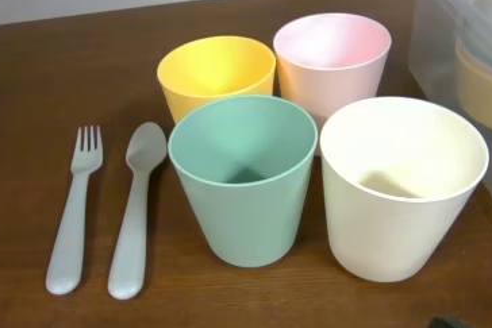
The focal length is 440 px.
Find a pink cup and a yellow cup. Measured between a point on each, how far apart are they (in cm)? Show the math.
Pink cup: at (331, 46), depth ≈ 32.3 cm
Yellow cup: at (220, 66), depth ≈ 32.0 cm
Gap in the image plane ≈ 8.3 cm
Depth gap = 32.3 - 32.0 = 0.3 cm
Total distance = √(gap in the image plane² + depth gap²) = √(8.3² + 0.3²) = 8.3 cm
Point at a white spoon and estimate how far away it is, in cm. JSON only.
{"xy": [145, 153], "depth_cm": 35.3}
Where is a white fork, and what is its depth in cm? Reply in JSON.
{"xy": [68, 255], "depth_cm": 29.0}
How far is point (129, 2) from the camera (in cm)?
58.3
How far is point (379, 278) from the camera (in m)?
0.251
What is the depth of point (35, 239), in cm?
31.2
